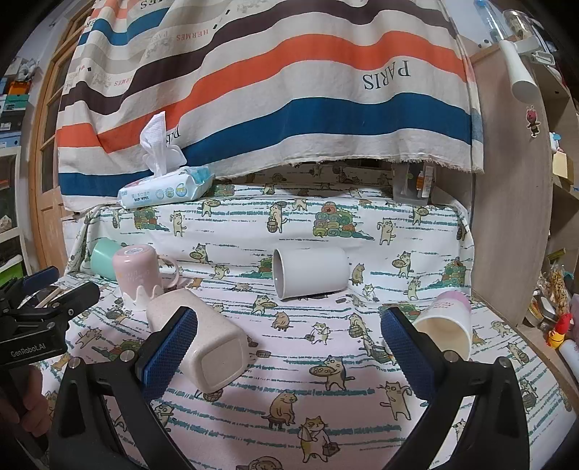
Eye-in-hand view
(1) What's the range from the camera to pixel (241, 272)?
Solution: Its depth is about 43.2 centimeters.
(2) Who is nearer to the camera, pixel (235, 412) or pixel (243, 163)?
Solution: Pixel (235, 412) is the nearer one.
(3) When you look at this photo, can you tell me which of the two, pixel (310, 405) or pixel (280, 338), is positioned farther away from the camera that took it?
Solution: Pixel (280, 338) is deeper.
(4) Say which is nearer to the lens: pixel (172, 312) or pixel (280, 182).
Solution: pixel (172, 312)
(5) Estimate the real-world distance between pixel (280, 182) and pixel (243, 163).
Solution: That's roughly 10.8 centimeters.
